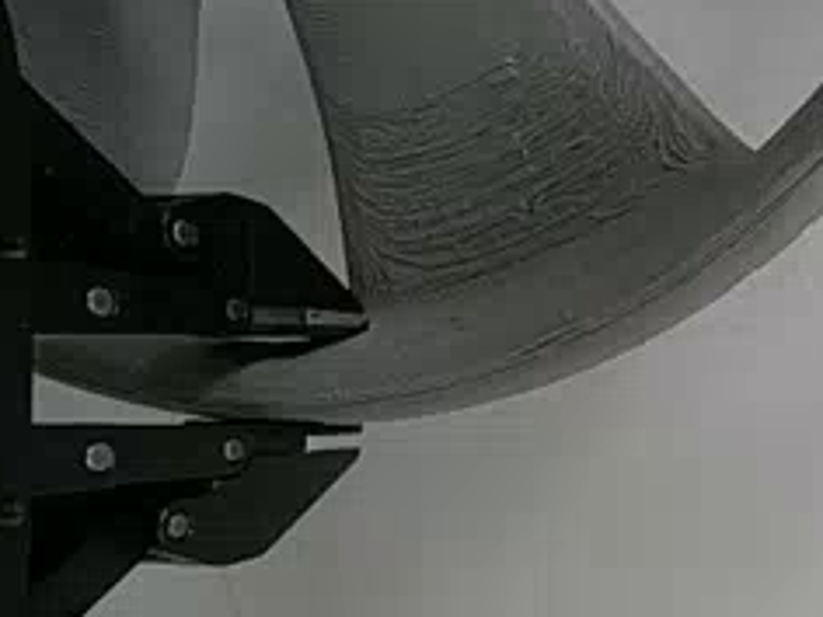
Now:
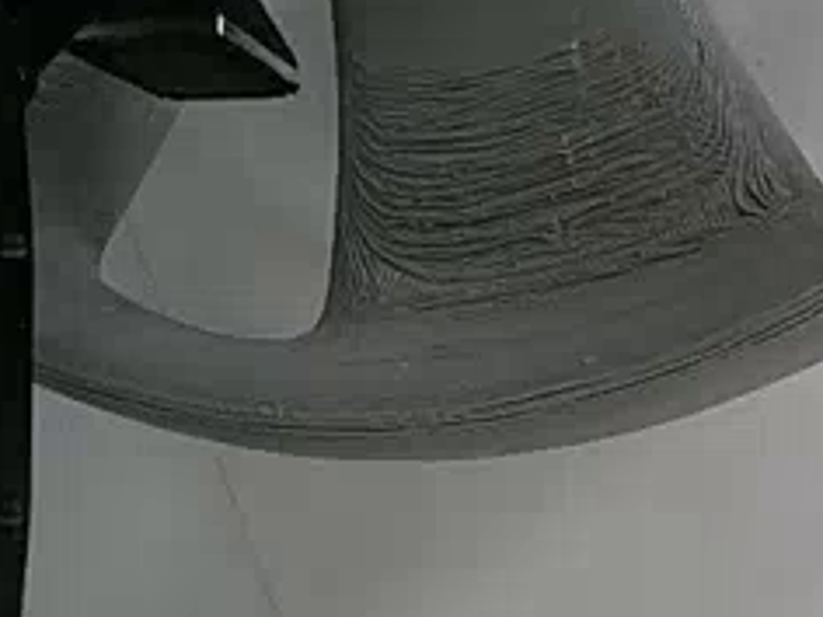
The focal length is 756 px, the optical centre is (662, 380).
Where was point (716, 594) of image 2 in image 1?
[640, 588]
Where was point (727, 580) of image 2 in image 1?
[648, 573]
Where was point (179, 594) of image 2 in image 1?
[156, 615]
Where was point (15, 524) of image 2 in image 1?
on the gripper
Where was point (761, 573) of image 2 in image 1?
[680, 565]
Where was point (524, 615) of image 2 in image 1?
out of view
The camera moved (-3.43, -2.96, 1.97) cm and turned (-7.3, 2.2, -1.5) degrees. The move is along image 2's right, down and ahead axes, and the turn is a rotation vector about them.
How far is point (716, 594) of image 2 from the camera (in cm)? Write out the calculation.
In image 1: (640, 588)
Lens distortion: small
Corrected for the turn = (640, 588) rotated by (7.3, -2.2, 1.5) degrees = (608, 487)
Shift in x = 608 - 716 = -108 px
Pixels from centre = 608 - 662 = -54 px
Depth = (focal length * move right - pixels from centre * move ahead) / shift = (756 * (-3.43) - (-54) * 1.97) / (-108) = (-2593.08 - (-106.38)) / (-108) = -2486.7 / (-108) = 23.0 cm
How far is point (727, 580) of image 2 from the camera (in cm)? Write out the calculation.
In image 1: (648, 573)
Lens distortion: small
Corrected for the turn = (648, 573) rotated by (7.3, -2.2, 1.5) degrees = (616, 473)
Shift in x = 616 - 727 = -111 px
Pixels from centre = 616 - 662 = -46 px
Depth = (focal length * move right - pixels from centre * move ahead) / shift = (756 * (-3.43) - (-46) * 1.97) / (-111) = (-2593.08 - (-90.62)) / (-111) = -2502.46 / (-111) = 22.5 cm
